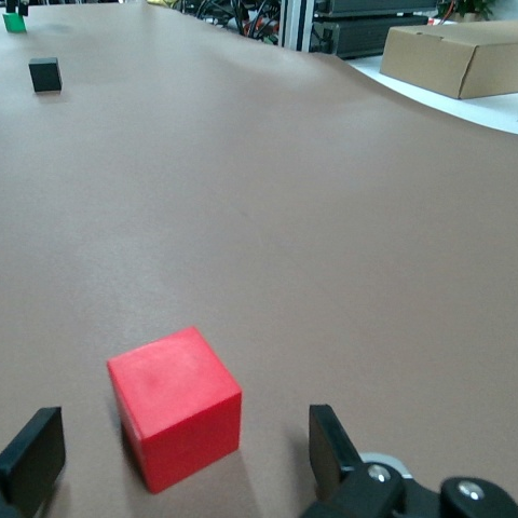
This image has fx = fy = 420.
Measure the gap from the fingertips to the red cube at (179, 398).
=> about 3.2 centimeters
